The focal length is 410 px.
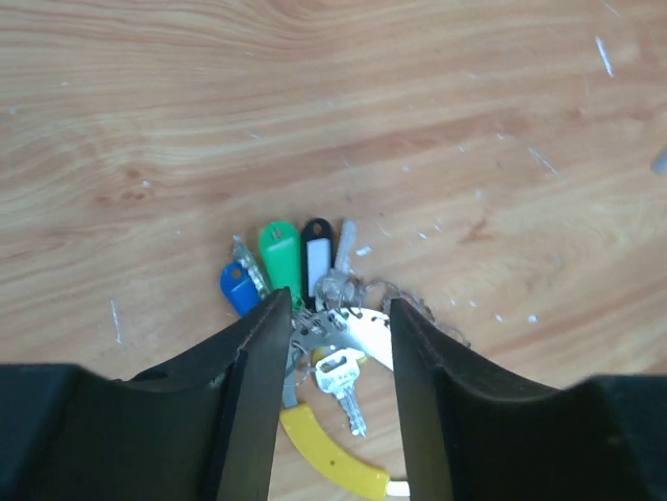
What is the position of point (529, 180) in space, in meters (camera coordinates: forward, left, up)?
(0.263, -0.123, 0.048)

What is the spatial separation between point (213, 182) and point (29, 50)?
9.9 centimetres

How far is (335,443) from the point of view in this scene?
0.748 ft

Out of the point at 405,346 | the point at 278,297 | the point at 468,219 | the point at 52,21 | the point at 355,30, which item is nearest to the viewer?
the point at 405,346

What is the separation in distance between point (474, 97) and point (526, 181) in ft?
0.207

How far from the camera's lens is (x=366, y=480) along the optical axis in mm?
233

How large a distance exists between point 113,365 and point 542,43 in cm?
31.8

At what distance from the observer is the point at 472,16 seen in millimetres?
249

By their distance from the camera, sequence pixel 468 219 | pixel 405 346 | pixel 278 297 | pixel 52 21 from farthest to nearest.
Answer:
pixel 468 219 > pixel 52 21 > pixel 278 297 > pixel 405 346

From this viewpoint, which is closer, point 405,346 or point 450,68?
point 405,346

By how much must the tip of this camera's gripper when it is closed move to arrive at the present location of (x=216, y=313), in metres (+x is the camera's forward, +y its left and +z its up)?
(0.062, 0.064, -0.012)

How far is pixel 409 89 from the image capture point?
9.38 inches

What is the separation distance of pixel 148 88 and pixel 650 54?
336 mm

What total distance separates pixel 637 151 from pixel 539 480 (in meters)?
0.321

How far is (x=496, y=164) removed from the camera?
0.256m

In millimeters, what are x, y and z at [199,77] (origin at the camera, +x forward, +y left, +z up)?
(206, 72, 90)

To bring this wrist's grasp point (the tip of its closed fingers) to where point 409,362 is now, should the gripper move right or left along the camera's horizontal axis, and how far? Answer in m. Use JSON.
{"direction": "right", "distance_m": 0.020}

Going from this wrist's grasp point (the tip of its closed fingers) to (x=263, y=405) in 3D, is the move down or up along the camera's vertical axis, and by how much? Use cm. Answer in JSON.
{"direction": "down", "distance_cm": 2.4}

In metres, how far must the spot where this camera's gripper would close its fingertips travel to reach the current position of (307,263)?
0.070

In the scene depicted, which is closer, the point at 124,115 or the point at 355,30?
the point at 124,115

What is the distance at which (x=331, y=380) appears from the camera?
22.6 centimetres

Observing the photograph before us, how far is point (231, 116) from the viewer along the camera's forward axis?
8.32 inches

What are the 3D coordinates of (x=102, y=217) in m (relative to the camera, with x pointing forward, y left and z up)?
(0.196, 0.115, 0.018)

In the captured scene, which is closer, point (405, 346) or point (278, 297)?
point (405, 346)

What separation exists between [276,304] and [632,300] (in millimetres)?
278

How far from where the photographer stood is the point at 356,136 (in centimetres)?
23.0

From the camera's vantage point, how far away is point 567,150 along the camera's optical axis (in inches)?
10.65
